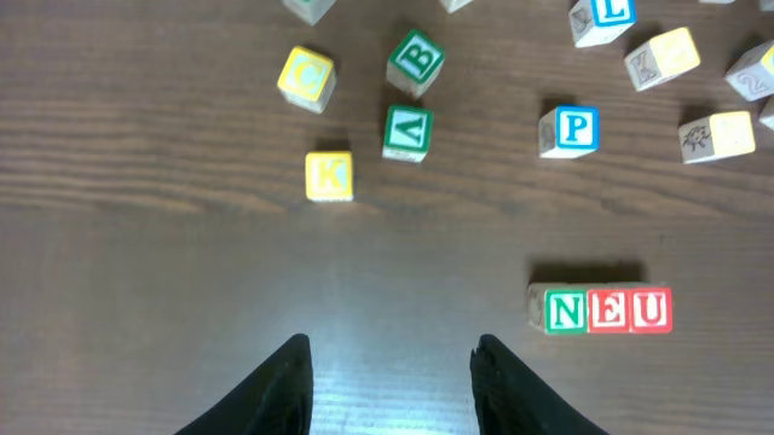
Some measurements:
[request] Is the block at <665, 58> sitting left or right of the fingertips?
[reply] right
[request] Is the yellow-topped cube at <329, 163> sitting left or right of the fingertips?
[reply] left
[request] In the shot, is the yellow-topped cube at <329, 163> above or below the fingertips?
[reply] above
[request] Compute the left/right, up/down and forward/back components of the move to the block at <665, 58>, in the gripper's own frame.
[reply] right: 19.7 centimetres, then up: 5.2 centimetres, then forward: 22.9 centimetres
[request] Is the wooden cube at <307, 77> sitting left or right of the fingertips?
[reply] left
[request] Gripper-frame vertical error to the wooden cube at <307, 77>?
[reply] up: 4.1 centimetres
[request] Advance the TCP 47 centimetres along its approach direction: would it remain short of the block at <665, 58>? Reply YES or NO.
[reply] NO
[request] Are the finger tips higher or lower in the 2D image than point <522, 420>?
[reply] higher
